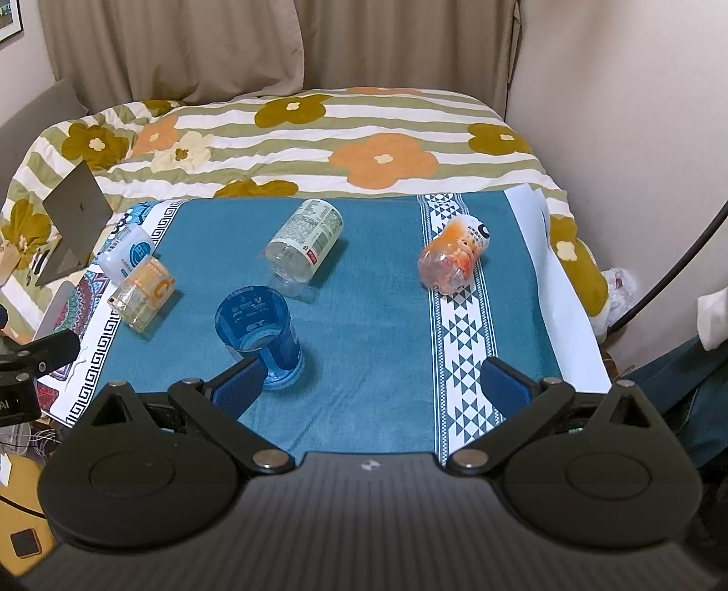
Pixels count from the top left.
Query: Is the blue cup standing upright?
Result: Yes, it is upright.
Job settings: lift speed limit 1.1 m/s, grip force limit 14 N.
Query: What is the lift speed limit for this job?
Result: The lift speed limit is 1.1 m/s.
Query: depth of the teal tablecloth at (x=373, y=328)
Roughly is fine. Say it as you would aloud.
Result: Fourteen inches
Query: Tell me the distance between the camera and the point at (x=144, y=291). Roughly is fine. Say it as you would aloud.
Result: Thirteen inches
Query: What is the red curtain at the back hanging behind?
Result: The curtain is beige, not red; it hangs behind the flowered blanket.
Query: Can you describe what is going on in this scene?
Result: A dark two-fingered gripper with blue pads is held open over a teal cloth with patterned white bands. A blue cup stands on the cloth, and several clear containers with printed labels lie on their sides around it. Behind them are a striped blanket with large flowers and a drawn beige curtain.
